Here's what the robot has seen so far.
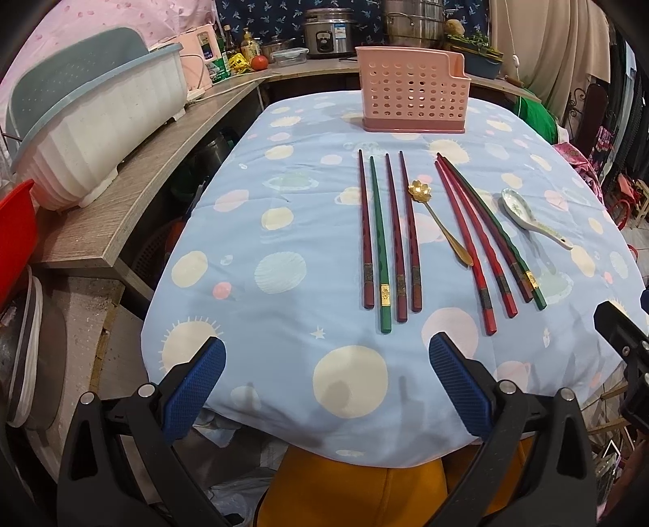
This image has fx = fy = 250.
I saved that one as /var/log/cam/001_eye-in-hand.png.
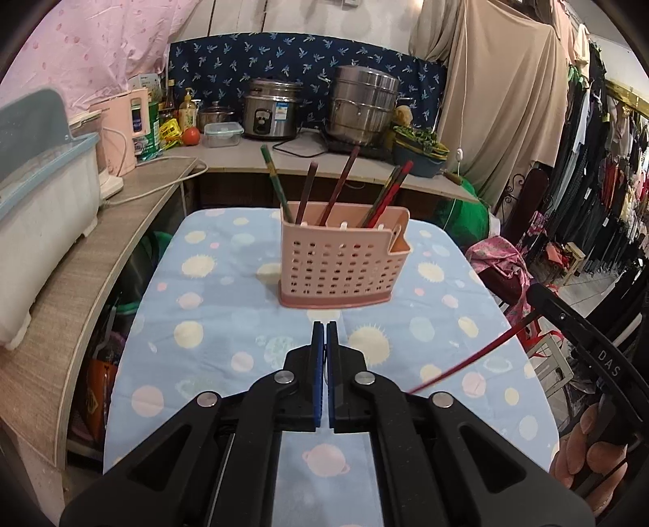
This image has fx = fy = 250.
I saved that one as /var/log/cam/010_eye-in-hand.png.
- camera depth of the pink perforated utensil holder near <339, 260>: 321 mm
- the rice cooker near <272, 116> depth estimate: 828 mm
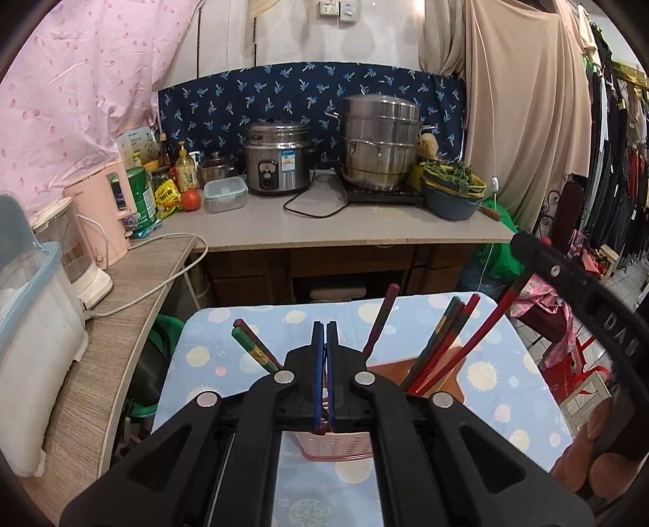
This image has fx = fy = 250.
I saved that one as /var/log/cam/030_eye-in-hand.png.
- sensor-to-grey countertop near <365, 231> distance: 664 mm
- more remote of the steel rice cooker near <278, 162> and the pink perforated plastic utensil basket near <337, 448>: the steel rice cooker
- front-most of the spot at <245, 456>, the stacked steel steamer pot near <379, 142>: the spot at <245, 456>
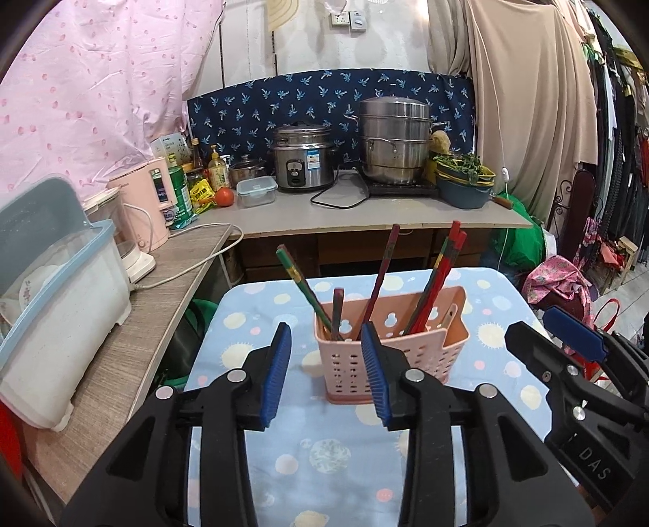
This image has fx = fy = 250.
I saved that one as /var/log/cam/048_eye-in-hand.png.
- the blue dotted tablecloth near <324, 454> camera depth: 245 mm
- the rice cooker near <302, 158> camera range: 859 mm
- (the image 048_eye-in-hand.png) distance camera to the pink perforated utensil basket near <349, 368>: 259 mm
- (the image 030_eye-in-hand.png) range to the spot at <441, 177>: 683 mm
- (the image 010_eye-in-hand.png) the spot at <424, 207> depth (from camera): 1001 mm
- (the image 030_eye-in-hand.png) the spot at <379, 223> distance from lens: 706 mm
